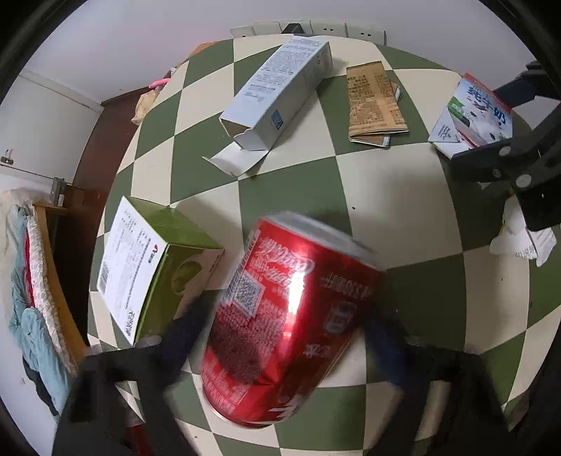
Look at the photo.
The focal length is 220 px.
1. Give a pixel on the checked table, and its distance along the optical axis in millimeters. Answer 'None' if you can't see it.
<298, 196>, 131 mm
